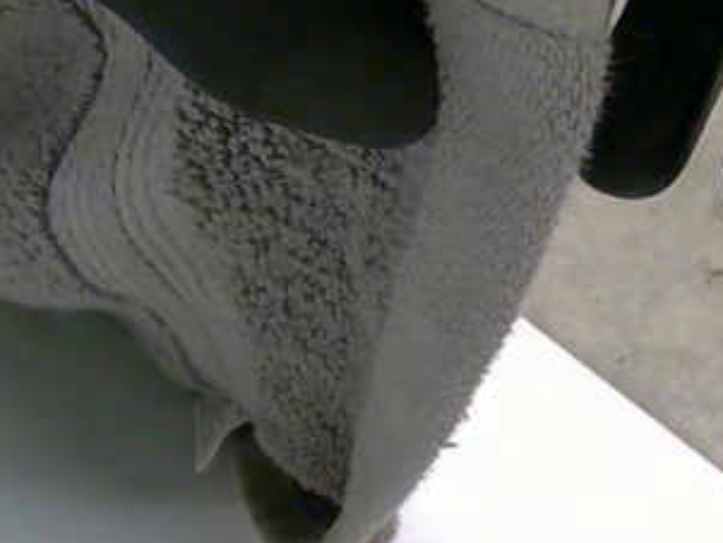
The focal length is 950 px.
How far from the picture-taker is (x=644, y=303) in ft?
2.081

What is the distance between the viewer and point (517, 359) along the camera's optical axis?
60.6 cm

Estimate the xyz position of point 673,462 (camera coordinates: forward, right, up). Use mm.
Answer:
(604, 204, -125)

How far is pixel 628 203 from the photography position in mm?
624

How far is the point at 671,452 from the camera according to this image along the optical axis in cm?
61.5

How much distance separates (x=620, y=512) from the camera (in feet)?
1.704

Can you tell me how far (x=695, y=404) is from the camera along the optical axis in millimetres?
636

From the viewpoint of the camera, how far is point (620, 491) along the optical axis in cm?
54.0

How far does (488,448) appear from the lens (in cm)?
50.5

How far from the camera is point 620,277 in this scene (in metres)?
0.637
